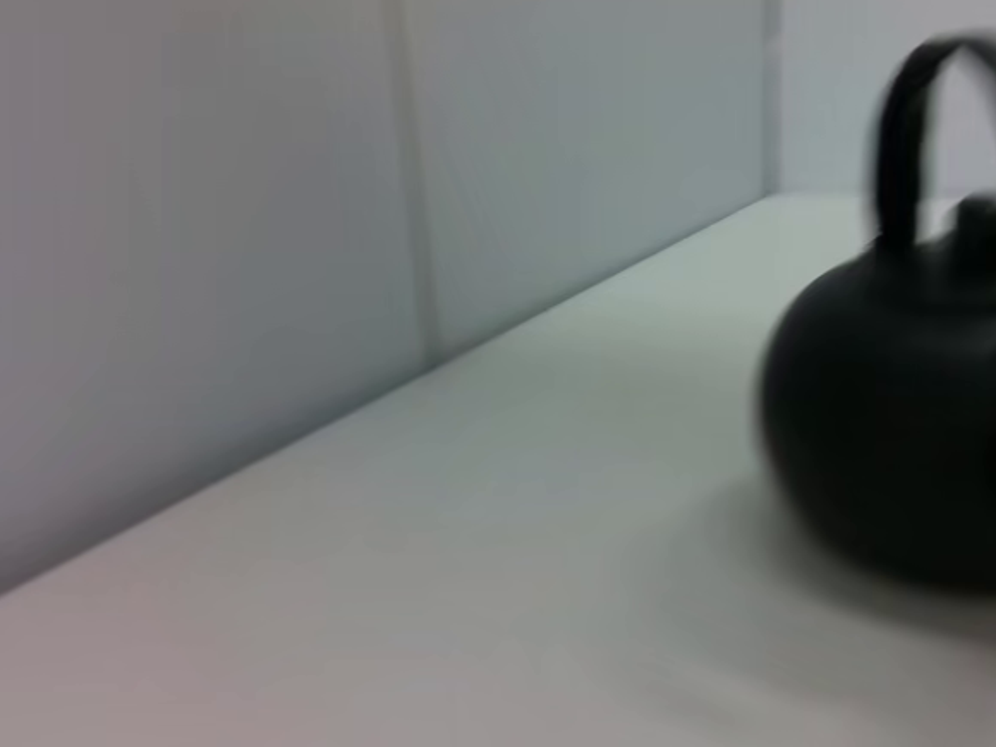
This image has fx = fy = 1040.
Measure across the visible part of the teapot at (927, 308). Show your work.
True size ≈ 16.5 cm
Endpoints: (927, 42), (927, 584)
Apparent size = 584 − 42 = 542 px
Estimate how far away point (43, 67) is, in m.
0.37
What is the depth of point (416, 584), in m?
0.35
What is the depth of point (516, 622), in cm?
32.4
